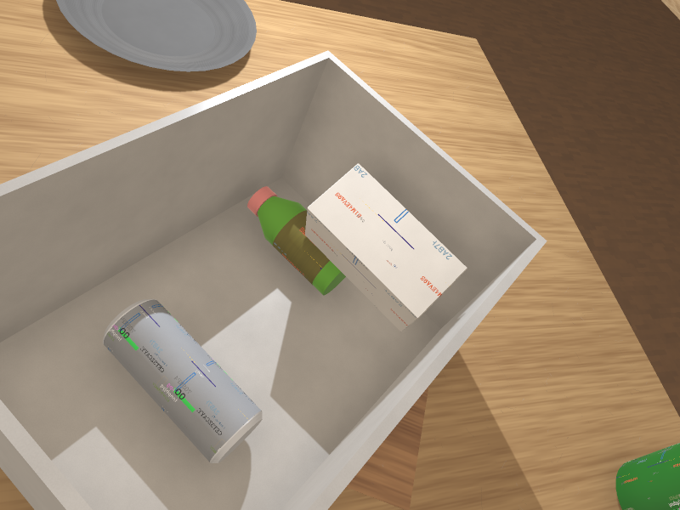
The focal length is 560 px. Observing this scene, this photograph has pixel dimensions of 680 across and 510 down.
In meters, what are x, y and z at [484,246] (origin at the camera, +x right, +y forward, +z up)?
(0.130, 0.503, 0.007)

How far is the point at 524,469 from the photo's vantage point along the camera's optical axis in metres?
0.54

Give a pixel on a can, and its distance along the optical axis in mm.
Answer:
(182, 378), 415 mm

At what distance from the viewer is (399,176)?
524 mm

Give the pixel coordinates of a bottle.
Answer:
(293, 238)

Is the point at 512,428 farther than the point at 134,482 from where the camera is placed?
Yes

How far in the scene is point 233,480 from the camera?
43.7 centimetres

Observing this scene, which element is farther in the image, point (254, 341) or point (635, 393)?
point (635, 393)

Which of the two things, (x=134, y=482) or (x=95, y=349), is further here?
(x=95, y=349)

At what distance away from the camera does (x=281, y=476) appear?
0.45m

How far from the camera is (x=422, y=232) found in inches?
18.57

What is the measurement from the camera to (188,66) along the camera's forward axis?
662 millimetres

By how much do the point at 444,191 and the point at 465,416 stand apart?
22.2 centimetres

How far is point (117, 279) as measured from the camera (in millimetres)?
497

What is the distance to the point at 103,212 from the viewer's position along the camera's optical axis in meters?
0.41

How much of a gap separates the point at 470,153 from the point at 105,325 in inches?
21.26

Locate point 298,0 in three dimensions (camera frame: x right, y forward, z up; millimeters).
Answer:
(-149, 2010, 919)

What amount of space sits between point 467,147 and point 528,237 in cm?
35.8

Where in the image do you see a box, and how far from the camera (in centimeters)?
(381, 247), 46.4 centimeters

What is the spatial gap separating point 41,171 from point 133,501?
24.2 cm
